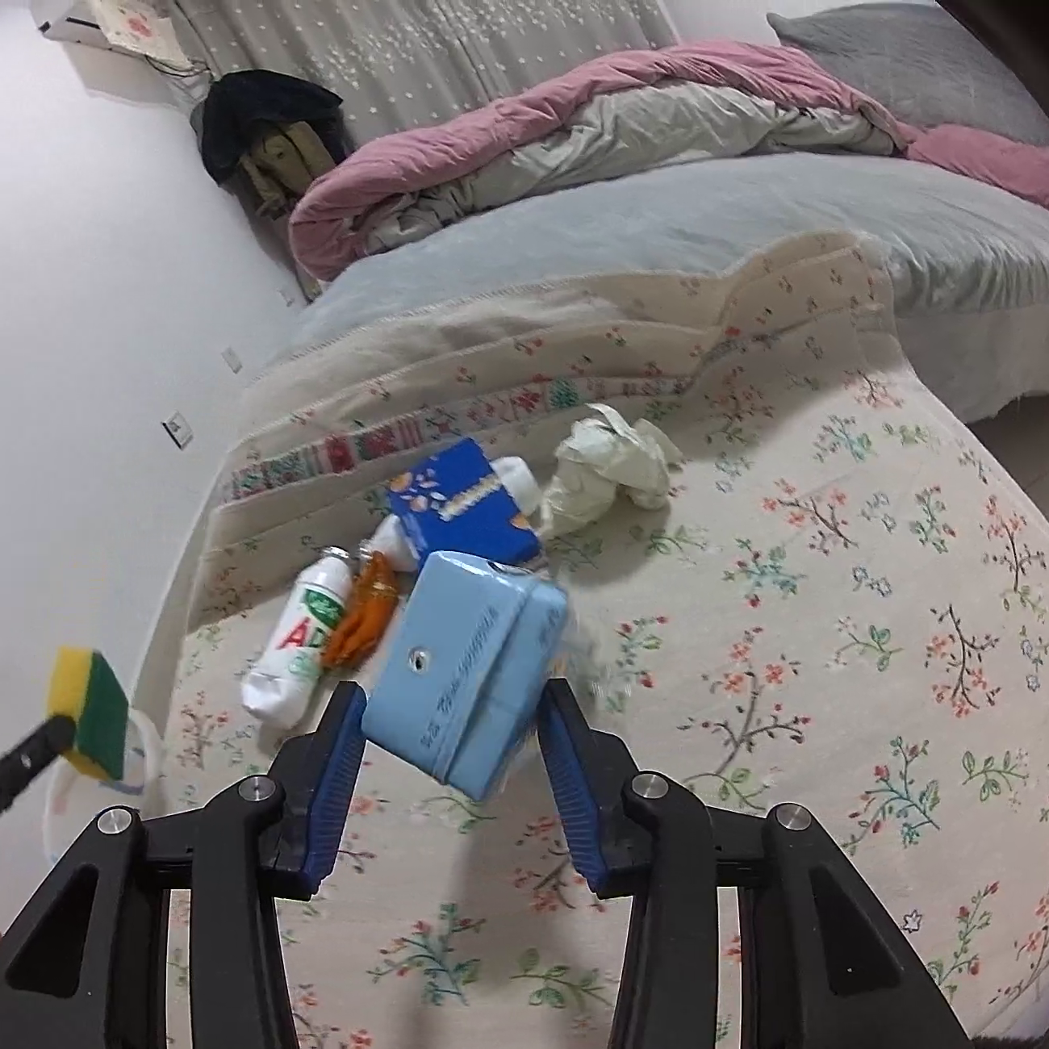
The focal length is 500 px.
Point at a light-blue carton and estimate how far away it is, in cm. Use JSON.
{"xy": [474, 653], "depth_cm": 10.2}
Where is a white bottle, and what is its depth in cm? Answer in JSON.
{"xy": [298, 646], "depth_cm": 26.8}
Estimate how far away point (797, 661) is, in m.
0.179
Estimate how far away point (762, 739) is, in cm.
16.7
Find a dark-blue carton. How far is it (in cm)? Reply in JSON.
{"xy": [461, 503], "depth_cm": 25.8}
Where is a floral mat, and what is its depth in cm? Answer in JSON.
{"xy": [812, 646], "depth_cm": 18.0}
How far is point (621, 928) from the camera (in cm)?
14.2
